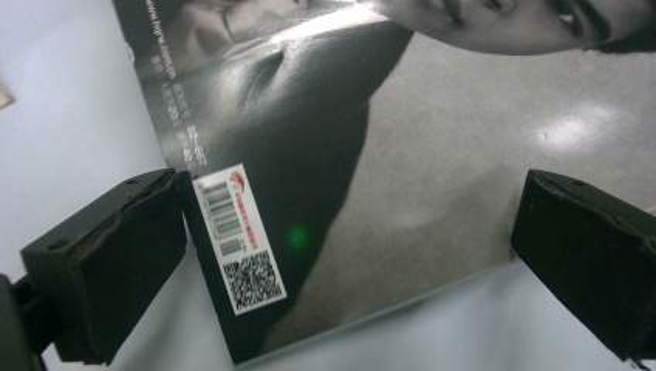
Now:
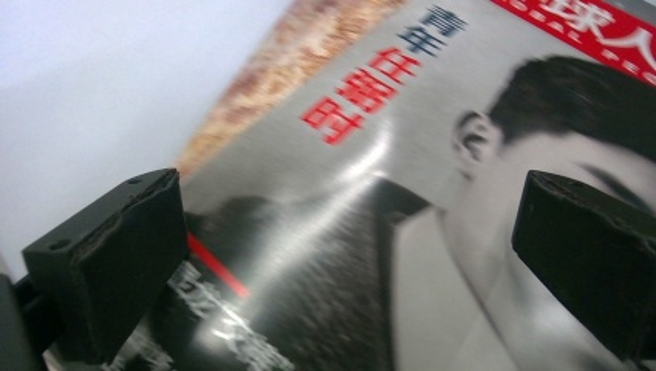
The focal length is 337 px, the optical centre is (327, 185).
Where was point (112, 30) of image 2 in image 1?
out of view
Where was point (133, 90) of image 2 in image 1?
out of view
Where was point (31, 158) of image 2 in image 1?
out of view
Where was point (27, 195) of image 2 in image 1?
out of view
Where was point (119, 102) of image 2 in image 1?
out of view
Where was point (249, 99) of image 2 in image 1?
out of view
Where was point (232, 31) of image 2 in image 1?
out of view
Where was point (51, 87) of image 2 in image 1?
out of view
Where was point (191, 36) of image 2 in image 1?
out of view
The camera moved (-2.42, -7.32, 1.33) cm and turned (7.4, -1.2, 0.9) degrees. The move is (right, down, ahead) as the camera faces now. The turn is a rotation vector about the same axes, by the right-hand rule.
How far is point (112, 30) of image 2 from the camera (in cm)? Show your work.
Match in image 1: out of view, so can't triangulate
Estimated depth ~ 18.0 cm
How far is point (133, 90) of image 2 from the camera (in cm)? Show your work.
Match in image 1: out of view, so can't triangulate
Estimated depth ~ 16.2 cm
